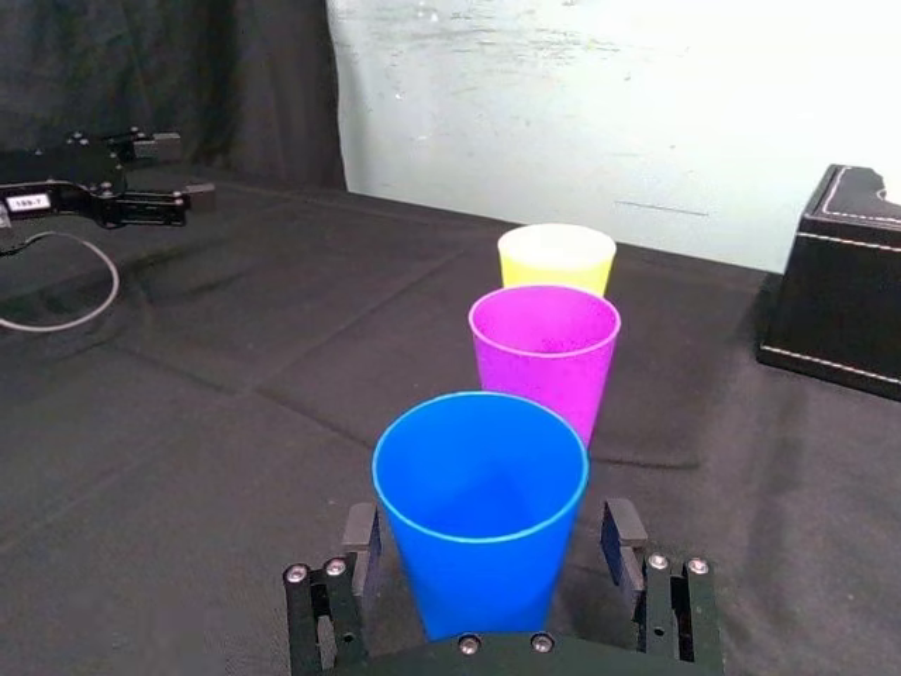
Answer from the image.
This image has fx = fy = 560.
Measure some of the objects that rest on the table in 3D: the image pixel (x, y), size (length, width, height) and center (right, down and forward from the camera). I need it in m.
1. blue cup: [480, 493]; [0.062, 0.062, 0.082]; [0.011, 0.070, 0.186] m

